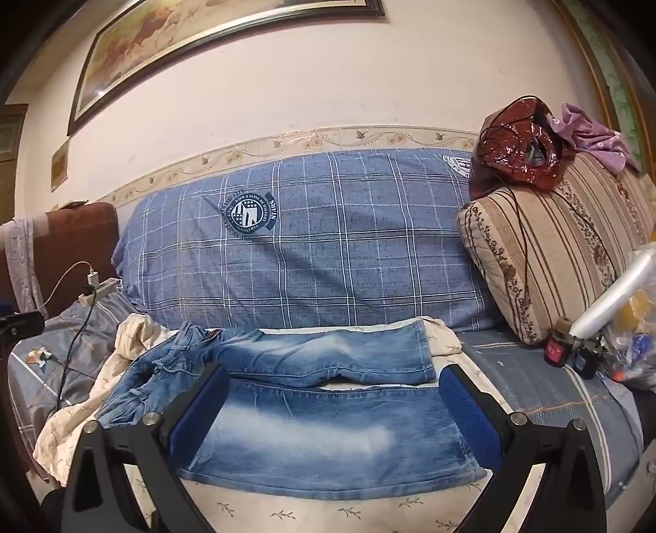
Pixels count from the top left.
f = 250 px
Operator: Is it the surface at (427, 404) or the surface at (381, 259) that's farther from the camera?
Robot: The surface at (381, 259)
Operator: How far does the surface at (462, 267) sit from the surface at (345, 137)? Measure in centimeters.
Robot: 60.0 centimetres
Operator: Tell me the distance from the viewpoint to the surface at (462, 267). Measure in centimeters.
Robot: 54.7 centimetres
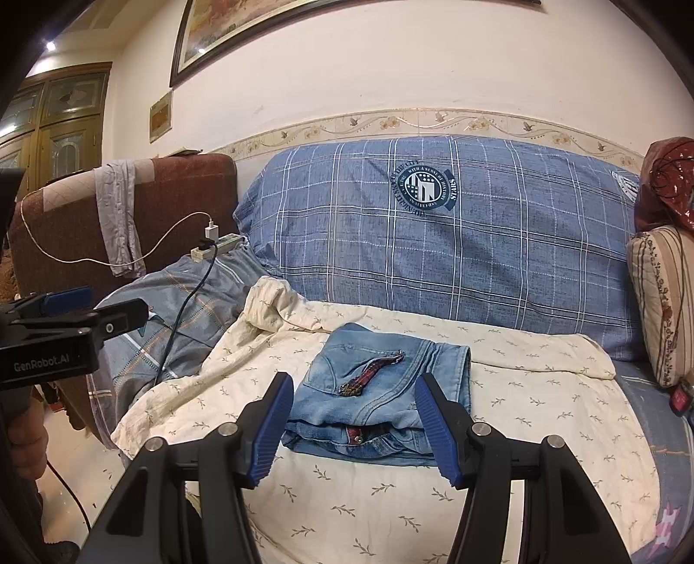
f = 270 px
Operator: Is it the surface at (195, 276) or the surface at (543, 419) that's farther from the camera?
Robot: The surface at (195, 276)
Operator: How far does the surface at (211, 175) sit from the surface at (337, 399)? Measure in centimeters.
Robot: 104.8 centimetres
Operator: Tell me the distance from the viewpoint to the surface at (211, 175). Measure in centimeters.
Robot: 89.6 centimetres
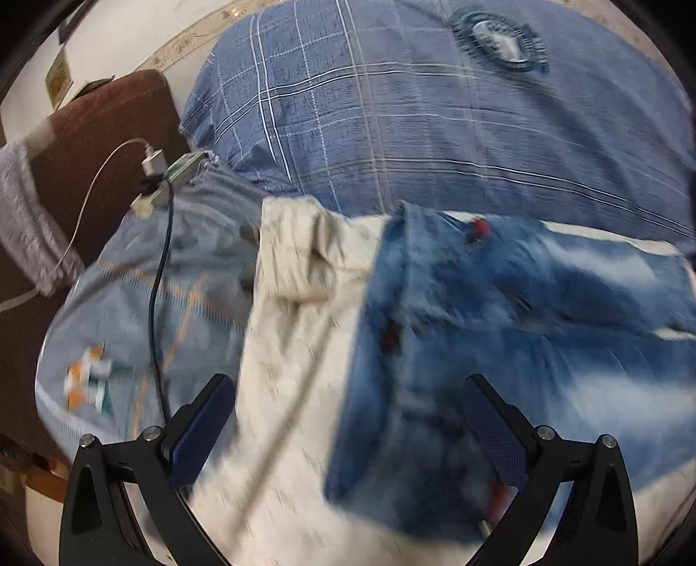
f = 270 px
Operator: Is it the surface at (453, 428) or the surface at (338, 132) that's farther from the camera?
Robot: The surface at (338, 132)
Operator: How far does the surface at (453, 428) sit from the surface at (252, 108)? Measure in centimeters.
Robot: 48.3 centimetres
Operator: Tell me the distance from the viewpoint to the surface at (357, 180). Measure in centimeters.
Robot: 36.4 centimetres
